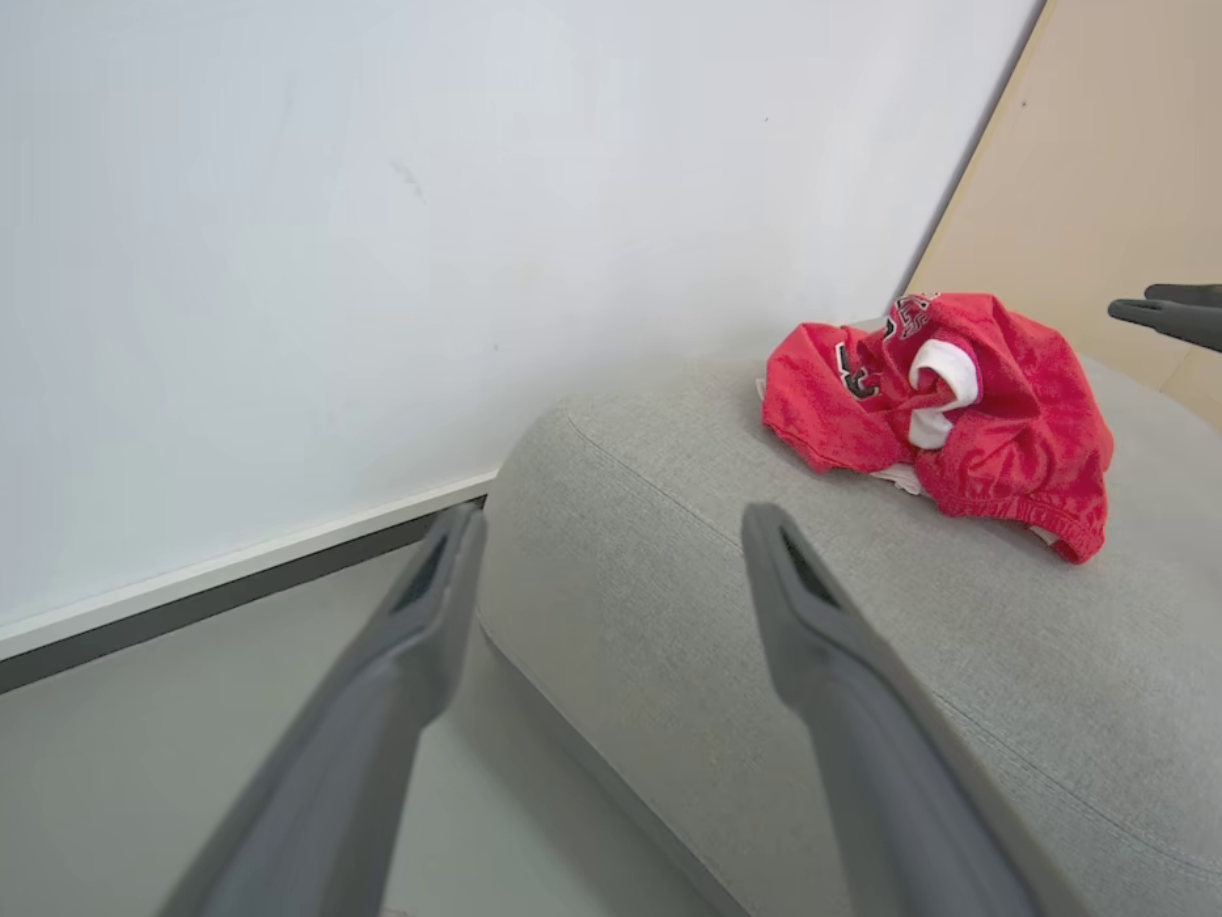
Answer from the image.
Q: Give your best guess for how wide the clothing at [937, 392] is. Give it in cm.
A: Somewhere near 14.3cm.
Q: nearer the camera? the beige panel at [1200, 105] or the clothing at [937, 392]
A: That's the clothing.
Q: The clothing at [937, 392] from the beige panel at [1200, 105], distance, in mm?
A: The distance is about 1279mm.
